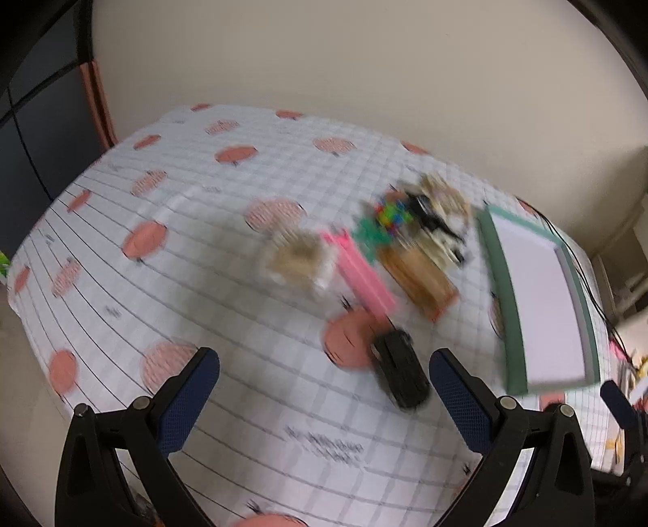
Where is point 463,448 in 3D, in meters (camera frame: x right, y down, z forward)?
(0.135, 0.162, 0.170)

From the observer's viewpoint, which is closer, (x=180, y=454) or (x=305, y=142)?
(x=180, y=454)

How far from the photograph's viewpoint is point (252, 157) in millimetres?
370

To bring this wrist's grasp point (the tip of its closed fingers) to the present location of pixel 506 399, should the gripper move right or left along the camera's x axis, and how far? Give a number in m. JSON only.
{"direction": "right", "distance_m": 0.063}

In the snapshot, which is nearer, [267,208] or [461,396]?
[461,396]

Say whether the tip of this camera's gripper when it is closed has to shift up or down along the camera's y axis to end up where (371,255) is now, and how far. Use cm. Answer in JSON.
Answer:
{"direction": "up", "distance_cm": 6.2}

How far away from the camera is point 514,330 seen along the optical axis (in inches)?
8.62

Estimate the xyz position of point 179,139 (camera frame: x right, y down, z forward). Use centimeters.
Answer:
(-31.0, -30.3, 41.0)

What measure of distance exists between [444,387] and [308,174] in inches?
13.39

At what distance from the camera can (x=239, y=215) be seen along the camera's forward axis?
0.970 feet

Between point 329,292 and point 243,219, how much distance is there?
0.14 metres

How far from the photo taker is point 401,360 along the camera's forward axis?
0.623 feet

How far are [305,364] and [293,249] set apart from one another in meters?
0.11

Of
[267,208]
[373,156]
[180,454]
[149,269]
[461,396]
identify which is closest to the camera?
[461,396]

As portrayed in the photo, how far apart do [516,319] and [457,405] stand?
22.1cm

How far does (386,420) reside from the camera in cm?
18.7

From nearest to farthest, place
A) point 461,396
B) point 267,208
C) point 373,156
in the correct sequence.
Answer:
point 461,396
point 267,208
point 373,156

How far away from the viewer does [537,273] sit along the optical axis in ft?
0.97

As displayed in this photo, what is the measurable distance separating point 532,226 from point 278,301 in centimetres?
44.9

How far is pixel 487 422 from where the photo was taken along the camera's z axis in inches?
2.20

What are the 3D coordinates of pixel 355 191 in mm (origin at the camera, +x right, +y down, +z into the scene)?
(47, -126, 340)

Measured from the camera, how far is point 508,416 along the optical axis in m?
0.05

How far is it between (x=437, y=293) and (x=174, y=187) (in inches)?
15.41

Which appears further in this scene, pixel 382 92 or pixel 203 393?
pixel 382 92

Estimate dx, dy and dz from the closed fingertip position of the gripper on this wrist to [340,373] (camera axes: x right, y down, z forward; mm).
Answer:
(16, 48, 77)

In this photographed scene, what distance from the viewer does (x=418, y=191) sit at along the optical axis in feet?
0.94

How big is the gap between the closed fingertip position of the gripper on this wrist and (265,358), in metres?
0.10
